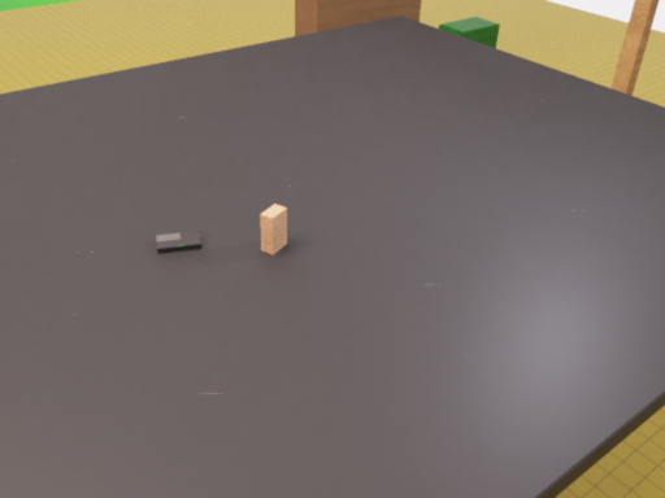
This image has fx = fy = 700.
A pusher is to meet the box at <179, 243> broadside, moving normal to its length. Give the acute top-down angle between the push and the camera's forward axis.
15 degrees.
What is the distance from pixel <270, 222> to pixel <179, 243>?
125 mm.
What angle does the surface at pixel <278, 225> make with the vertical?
0 degrees.
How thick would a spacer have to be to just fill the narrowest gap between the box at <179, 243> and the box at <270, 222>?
77 mm.
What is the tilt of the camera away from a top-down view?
56 degrees.
